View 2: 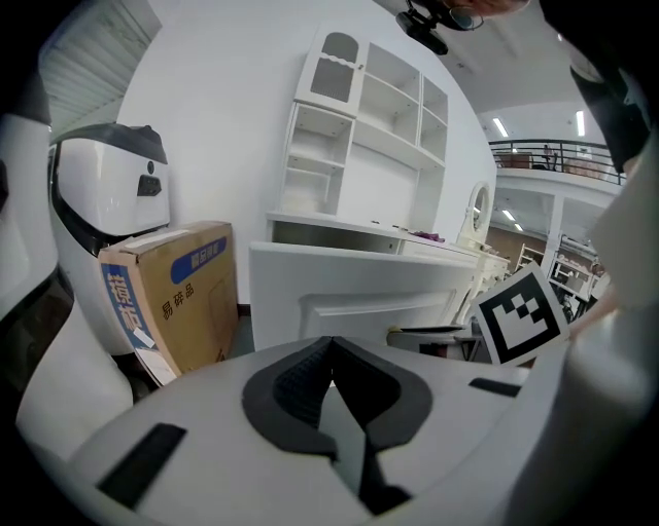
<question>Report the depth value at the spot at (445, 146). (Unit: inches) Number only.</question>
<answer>29.5</answer>
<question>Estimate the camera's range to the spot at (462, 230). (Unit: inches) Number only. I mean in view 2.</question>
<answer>54.1</answer>
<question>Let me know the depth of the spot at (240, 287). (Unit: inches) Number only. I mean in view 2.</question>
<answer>36.7</answer>
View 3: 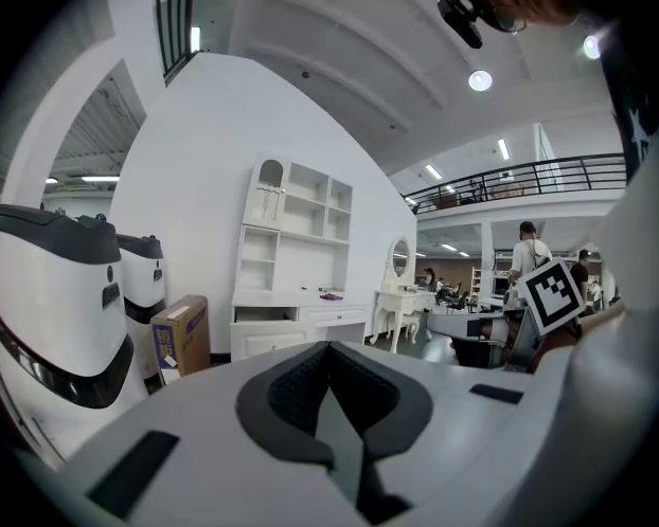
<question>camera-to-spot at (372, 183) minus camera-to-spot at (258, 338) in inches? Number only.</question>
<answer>57.4</answer>
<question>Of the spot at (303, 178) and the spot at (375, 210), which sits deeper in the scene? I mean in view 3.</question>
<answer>spot at (375, 210)</answer>
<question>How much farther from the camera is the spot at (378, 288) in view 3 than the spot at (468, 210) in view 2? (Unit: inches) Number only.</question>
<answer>32.9</answer>
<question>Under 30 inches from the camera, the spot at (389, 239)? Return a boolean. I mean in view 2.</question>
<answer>true</answer>
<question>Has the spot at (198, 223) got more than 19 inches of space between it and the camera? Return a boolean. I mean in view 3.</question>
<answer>true</answer>
